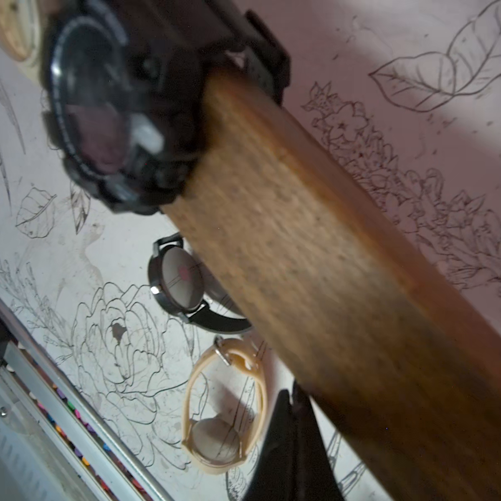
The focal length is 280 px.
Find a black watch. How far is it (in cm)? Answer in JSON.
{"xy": [177, 282], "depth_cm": 16.2}
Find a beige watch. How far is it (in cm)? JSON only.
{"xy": [216, 447], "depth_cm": 16.8}
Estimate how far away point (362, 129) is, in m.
0.15
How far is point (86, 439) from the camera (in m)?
0.24
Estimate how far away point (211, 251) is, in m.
0.09
